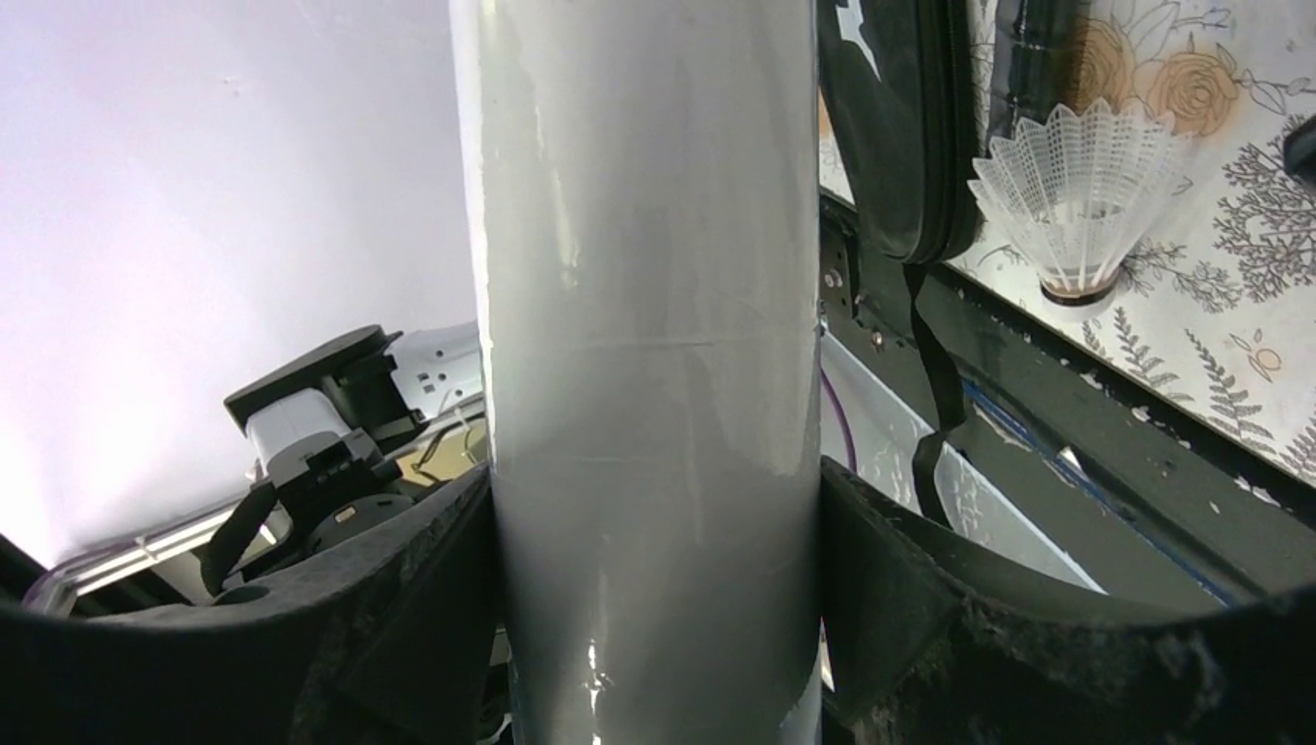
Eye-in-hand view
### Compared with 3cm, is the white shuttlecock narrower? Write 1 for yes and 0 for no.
0

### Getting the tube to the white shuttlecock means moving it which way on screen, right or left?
right

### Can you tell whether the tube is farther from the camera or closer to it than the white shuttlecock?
closer

